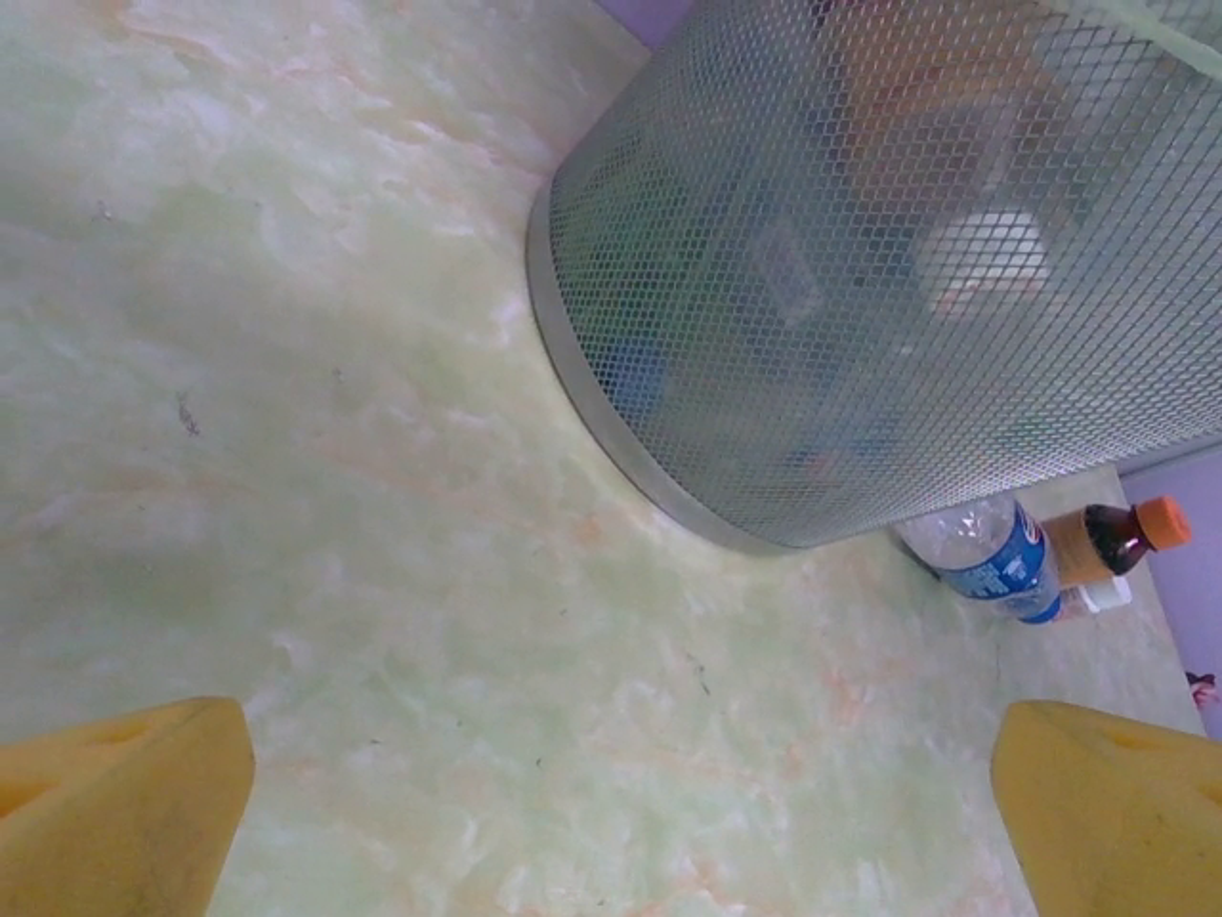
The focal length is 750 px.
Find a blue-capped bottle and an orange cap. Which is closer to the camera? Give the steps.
Blue-capped bottle: pixel (986, 549), depth ~ 36.6 cm
Orange cap: pixel (1159, 516), depth ~ 42.1 cm
Compare the depths: 36.6 < 42.1
Closer to the camera: blue-capped bottle
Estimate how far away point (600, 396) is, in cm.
26.6
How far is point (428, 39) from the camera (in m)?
0.32
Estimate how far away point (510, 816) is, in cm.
20.8
